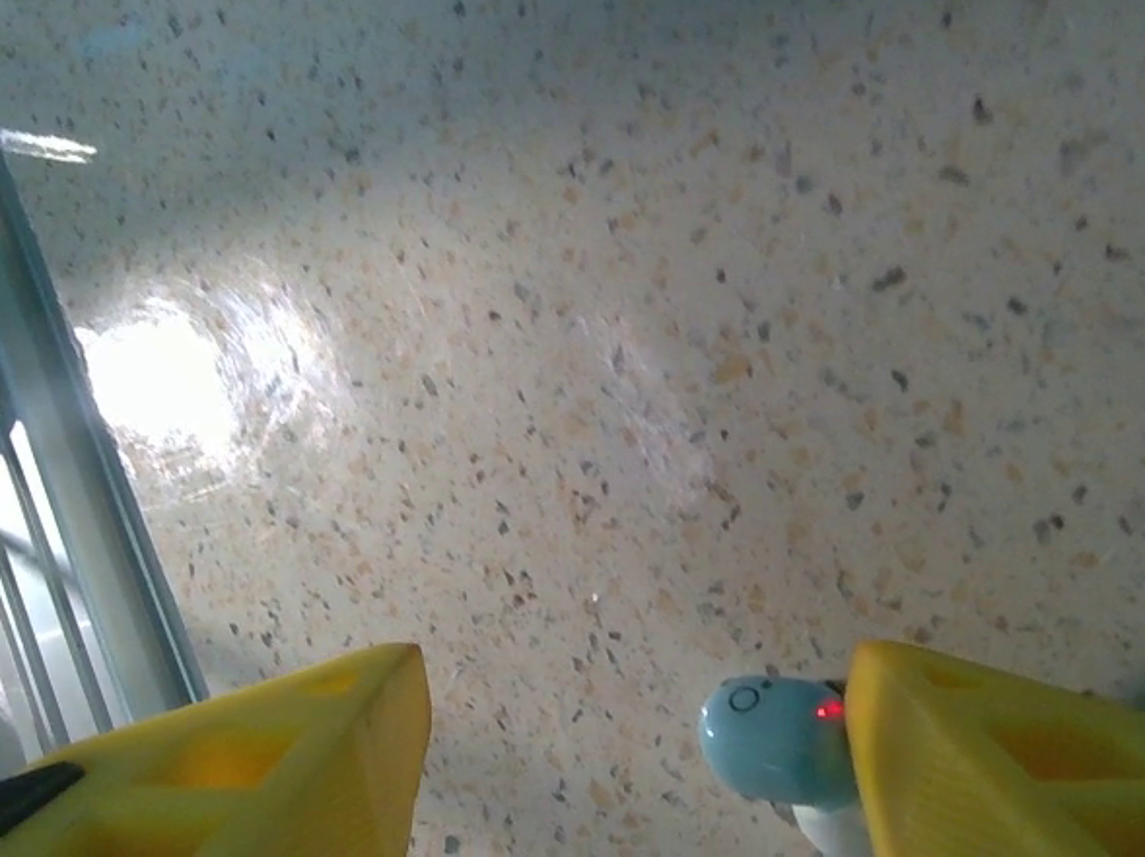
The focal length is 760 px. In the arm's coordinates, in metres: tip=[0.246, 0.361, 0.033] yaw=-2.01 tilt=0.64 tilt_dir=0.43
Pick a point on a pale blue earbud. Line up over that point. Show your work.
Pale blue earbud: at (774, 735)
Going straight down, the gripper lands at: (714, 620)
Error right in the picture ≈ 0.013 m
Error up in the picture ≈ -0.009 m
Picture right, in the arm's axes = (cos(yaw), sin(yaw)) = (cos(-2.01), sin(-2.01)) = (-0.425, -0.905)
Picture up, in the arm's axes = (-sin(yaw), cos(yaw)) = (0.905, -0.425)
Move = error right × picture right + error up × picture up = 0.013 × (-0.425, -0.905) + (-0.009) × (0.905, -0.425) = (-0.014, -0.008) m
New position = tip + move = (0.246, 0.361) + (-0.014, -0.008) = (0.232, 0.353) m
Length of the move = √((-0.014)² + (-0.008)²) = 0.016 m
Lined up to begin with (within 0.02 m)? 0.016 < 0.02, so yes
